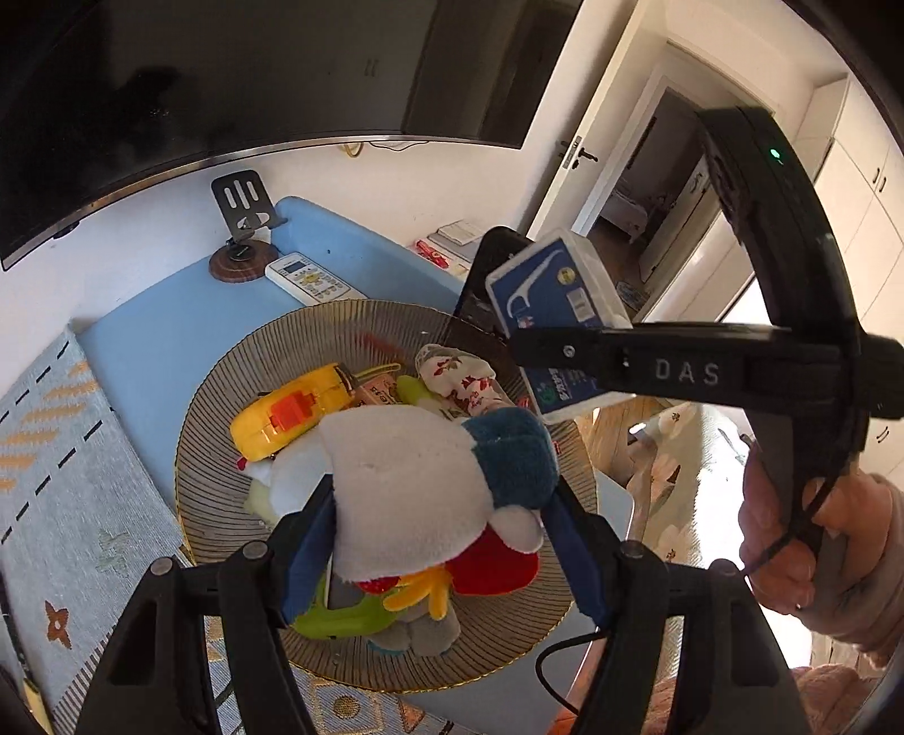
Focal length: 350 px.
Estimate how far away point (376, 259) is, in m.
0.332
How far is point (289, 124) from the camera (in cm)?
23.7
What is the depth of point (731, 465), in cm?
77.0
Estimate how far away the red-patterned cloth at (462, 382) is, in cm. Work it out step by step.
Real size: about 3.6 cm
Endpoints: (450, 402), (479, 357)
Size in the image = sqrt((479 - 450)^2 + (402 - 357)^2) = 54 px
Depth = focal length * real size / size in the image = 350 * 3.6 / 54 = 23.3 cm
